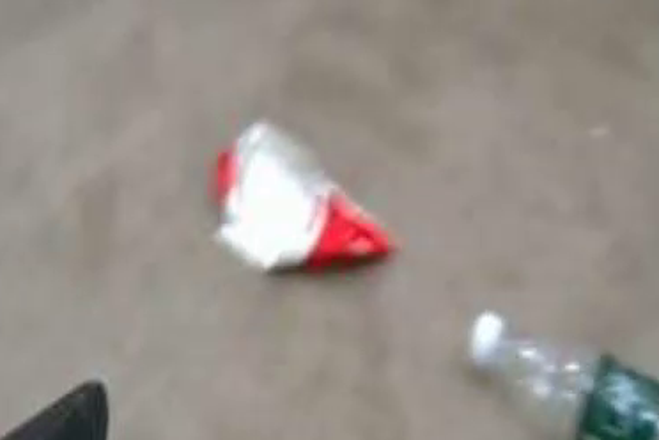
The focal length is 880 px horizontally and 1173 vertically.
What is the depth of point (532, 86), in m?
1.023
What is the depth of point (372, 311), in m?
0.715
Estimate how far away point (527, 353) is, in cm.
66.5
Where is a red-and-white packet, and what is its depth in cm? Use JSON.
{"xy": [284, 208], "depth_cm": 72.6}
